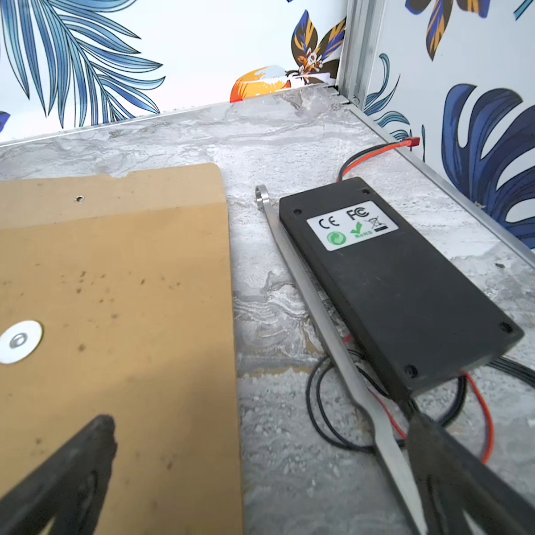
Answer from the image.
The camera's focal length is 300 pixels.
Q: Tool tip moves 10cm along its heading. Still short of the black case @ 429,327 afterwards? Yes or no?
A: No.
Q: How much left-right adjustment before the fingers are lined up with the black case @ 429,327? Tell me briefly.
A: The lateral offset of the black case @ 429,327 from the gripper fingertips is 8.5cm right.
